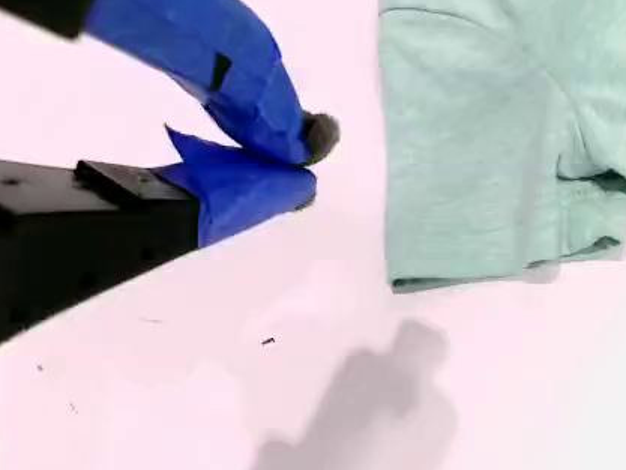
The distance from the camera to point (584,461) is 0.146 m.
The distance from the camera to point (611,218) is 0.147 m.
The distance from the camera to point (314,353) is 0.197 m.
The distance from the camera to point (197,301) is 0.230 m.
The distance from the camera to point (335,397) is 0.190 m.
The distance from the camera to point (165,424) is 0.228 m.
